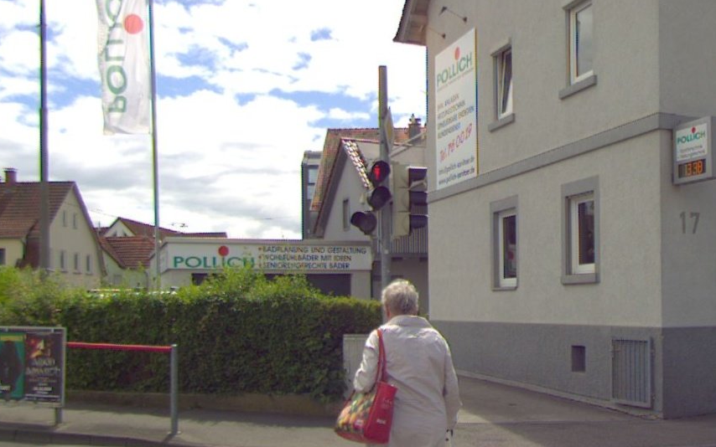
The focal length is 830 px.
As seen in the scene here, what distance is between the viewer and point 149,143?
23588 millimetres

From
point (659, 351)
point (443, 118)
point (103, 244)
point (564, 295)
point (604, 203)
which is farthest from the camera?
point (103, 244)

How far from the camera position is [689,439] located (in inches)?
365

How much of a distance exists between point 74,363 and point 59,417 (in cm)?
170

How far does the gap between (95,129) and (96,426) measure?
14718mm

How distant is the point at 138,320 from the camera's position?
11909 mm

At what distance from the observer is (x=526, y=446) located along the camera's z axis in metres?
9.06

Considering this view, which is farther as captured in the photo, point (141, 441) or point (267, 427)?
point (267, 427)

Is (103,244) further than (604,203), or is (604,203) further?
(103,244)

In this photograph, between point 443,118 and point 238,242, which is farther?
point 238,242

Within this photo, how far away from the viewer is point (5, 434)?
10.0 meters

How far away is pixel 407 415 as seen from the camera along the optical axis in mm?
4050

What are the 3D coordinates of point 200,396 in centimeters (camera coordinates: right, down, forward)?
(-209, 226, 1144)

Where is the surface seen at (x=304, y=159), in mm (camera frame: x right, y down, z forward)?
(-3220, -3874, 54482)

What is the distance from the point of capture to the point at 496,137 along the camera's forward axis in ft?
53.4

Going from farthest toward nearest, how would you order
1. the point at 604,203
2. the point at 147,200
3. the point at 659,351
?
the point at 147,200, the point at 604,203, the point at 659,351

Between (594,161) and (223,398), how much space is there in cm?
663

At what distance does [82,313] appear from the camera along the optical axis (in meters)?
12.3

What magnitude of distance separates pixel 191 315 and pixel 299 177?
43.0m

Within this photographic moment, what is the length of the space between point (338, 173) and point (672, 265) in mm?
16699

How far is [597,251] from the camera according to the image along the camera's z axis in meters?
12.7

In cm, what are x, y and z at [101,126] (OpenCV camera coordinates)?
(-677, -243, 2377)

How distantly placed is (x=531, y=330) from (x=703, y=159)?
499 centimetres
